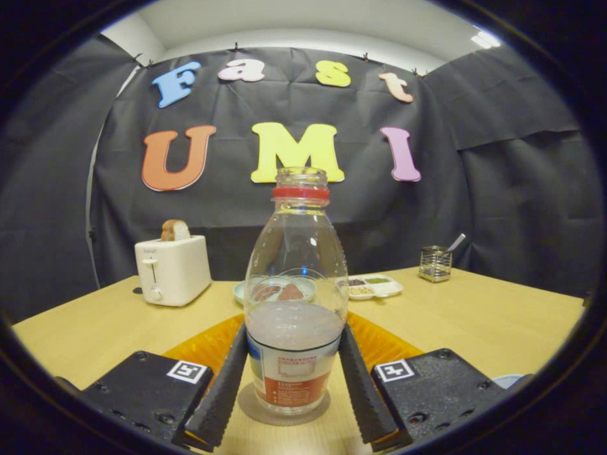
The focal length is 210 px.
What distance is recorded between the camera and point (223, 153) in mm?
683

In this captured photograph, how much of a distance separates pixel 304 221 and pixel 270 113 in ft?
2.709

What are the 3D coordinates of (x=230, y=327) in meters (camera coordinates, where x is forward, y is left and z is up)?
(0.115, 0.045, -0.072)

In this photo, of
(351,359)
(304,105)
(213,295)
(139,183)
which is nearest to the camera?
(351,359)

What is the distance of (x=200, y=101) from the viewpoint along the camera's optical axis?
2.231ft

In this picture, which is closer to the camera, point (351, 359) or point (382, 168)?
point (351, 359)

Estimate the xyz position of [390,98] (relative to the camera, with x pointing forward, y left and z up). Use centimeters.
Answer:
(84.4, -45.7, 76.2)

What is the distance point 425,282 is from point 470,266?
627 mm

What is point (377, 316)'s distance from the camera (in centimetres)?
34.5

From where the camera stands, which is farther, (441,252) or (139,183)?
(139,183)

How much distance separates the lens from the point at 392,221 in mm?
774

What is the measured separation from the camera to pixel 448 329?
0.822 ft

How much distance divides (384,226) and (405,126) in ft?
1.921

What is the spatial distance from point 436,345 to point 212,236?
66.8cm

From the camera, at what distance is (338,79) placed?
80.4cm

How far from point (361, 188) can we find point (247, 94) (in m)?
0.661

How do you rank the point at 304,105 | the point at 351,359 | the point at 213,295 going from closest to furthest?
1. the point at 351,359
2. the point at 213,295
3. the point at 304,105

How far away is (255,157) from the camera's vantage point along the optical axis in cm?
70.3

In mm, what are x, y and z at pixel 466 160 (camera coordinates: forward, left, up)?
(847, -887, 422)

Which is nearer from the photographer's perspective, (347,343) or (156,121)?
(347,343)

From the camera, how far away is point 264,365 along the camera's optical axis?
0.314 feet

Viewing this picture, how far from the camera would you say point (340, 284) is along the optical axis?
0.106 metres

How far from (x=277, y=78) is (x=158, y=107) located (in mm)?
562
